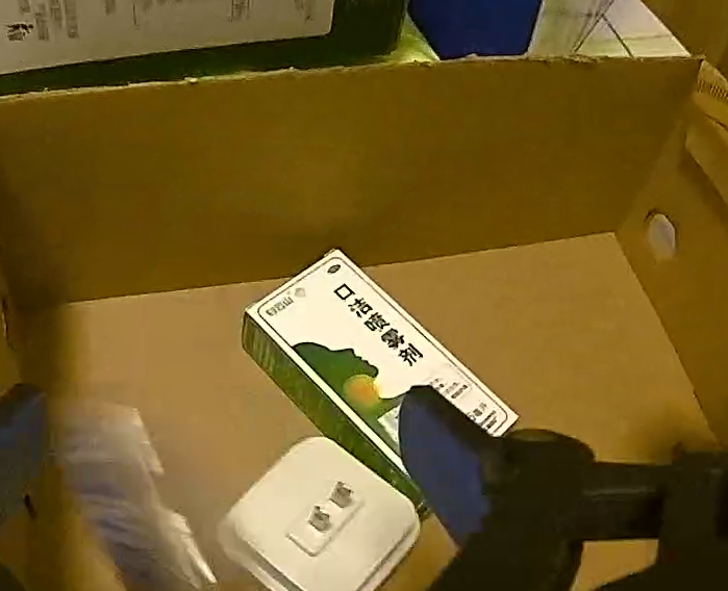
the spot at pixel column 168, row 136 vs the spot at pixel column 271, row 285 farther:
The spot at pixel column 271, row 285.
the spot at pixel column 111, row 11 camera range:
27.6 cm.
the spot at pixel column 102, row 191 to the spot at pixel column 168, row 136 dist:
3.8 cm.
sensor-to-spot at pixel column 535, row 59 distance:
30.9 cm.
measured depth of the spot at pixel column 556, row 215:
40.7 cm.
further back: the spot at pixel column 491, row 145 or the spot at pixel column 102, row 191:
The spot at pixel column 491, row 145.
